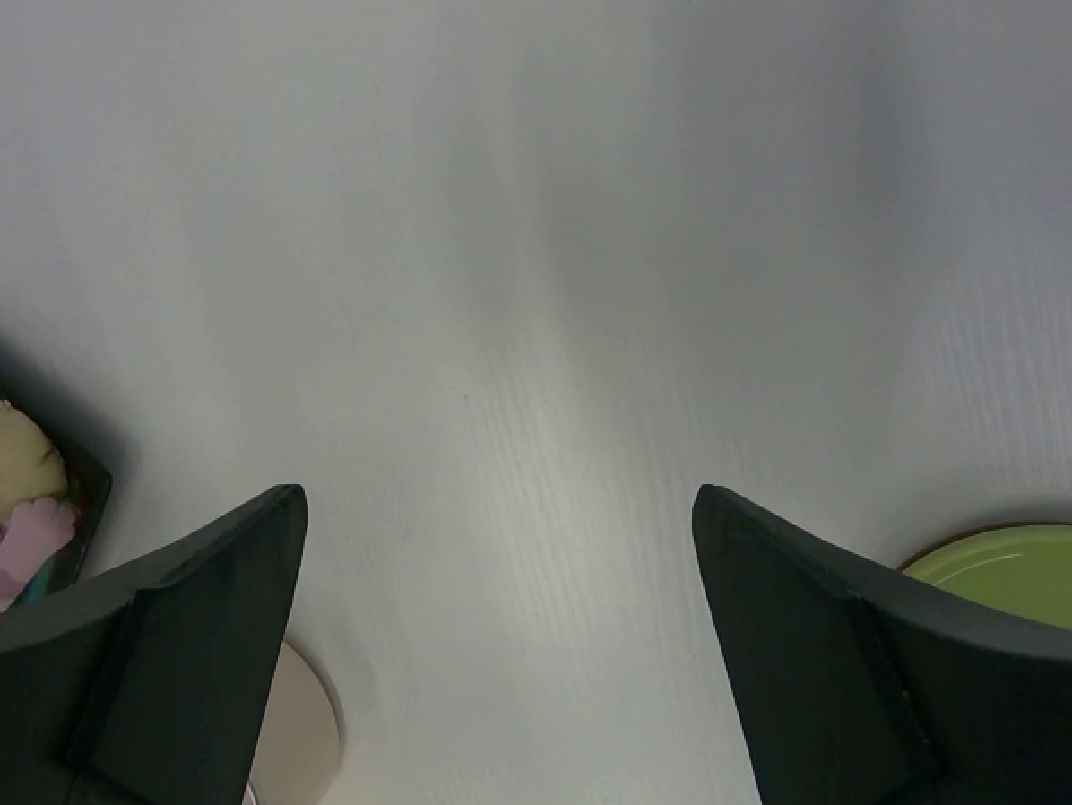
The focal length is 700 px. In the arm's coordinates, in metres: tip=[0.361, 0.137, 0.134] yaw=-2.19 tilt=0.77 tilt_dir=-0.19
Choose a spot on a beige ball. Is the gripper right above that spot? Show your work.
Beige ball: at (6, 465)
Going straight down, the gripper lands at: (623, 405)
Gap right in the picture ≈ -0.282 m
Gap up in the picture ≈ -0.037 m
Picture right, in the arm's axes = (cos(yaw), sin(yaw)) = (cos(-2.19), sin(-2.19)) = (-0.580, -0.814)
Picture up, in the arm's axes = (-sin(yaw), cos(yaw)) = (0.814, -0.580)
Move = gap right × picture right + gap up × picture up = -0.282 × (-0.580, -0.814) + (-0.037) × (0.814, -0.580) = (0.133, 0.251) m
Goal = tip + move = (0.361, 0.137) + (0.133, 0.251) = (0.494, 0.388) m
Length of the move = √(0.133² + 0.251²) = 0.284 m
Lined up (within 0.02 m)? 0.284 ≥ 0.02, so no
